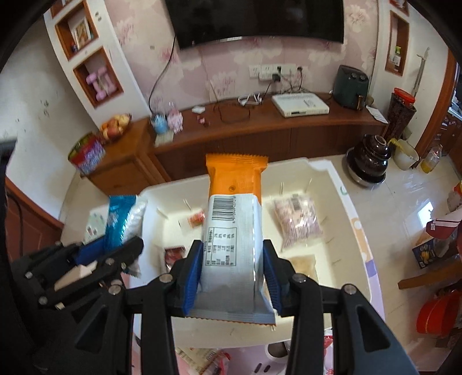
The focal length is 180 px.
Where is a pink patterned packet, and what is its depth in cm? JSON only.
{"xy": [297, 221], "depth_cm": 25.1}
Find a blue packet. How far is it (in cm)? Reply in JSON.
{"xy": [119, 221], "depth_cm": 13.3}
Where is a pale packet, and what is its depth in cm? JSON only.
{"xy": [303, 262], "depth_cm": 23.1}
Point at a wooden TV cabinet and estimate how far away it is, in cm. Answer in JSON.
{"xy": [260, 135], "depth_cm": 94.0}
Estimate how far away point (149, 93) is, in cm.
95.5
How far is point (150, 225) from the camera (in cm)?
27.6
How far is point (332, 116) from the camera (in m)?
0.880
